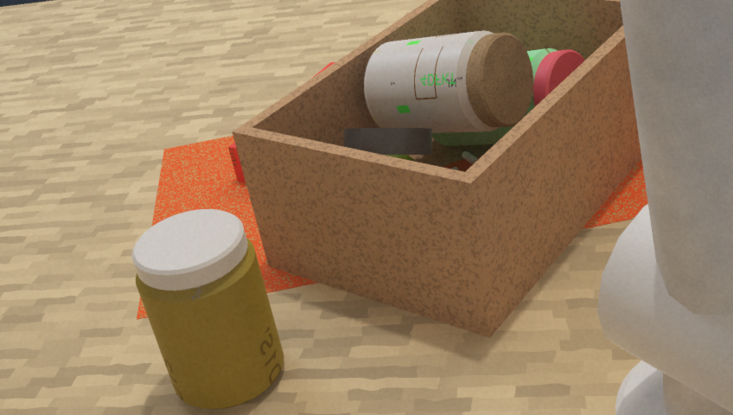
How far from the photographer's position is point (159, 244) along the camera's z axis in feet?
1.871

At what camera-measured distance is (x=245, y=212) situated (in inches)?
31.83

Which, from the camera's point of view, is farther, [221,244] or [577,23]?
[577,23]

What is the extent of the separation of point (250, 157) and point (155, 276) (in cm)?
15.2

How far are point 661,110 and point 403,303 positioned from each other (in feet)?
1.054

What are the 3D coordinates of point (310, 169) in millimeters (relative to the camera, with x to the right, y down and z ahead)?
(-38, -26, 638)

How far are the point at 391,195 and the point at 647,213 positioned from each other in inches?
7.46

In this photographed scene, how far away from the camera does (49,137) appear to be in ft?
3.329

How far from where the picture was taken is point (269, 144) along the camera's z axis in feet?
2.136

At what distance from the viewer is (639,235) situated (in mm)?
453

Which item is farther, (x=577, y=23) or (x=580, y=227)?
(x=577, y=23)

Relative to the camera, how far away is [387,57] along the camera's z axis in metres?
0.731

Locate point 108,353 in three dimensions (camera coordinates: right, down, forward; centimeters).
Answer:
(-18.6, 10.5, 67.2)

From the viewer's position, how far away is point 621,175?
2.456 feet

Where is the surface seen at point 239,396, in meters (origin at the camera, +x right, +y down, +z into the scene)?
(-0.081, 0.120, 0.591)

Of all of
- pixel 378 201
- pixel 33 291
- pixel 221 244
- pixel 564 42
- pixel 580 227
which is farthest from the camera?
pixel 564 42

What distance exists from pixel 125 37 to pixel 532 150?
0.800 m

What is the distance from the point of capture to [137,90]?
1089 millimetres

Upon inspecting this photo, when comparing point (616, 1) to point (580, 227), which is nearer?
point (580, 227)

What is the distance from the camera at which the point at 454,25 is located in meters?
0.857

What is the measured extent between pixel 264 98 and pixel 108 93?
21.3 cm

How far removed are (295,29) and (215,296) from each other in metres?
0.680

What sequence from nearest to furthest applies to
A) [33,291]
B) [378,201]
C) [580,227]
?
[378,201]
[580,227]
[33,291]
